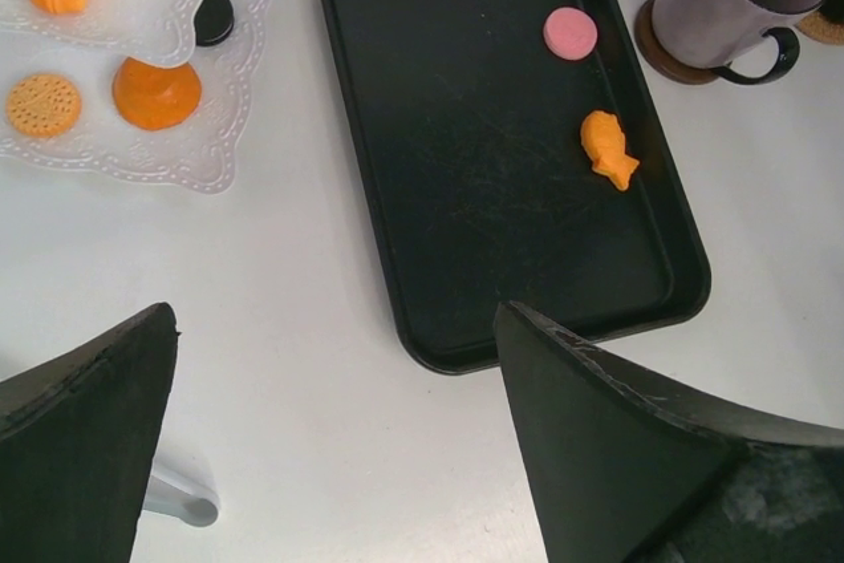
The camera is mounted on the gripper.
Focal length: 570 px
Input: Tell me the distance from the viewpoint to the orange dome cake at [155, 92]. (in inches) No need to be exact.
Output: 16
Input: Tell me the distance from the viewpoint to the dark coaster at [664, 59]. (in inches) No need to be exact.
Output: 19
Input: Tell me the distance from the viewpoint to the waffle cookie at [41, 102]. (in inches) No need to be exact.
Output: 15
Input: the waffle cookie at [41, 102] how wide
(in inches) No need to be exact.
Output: 2
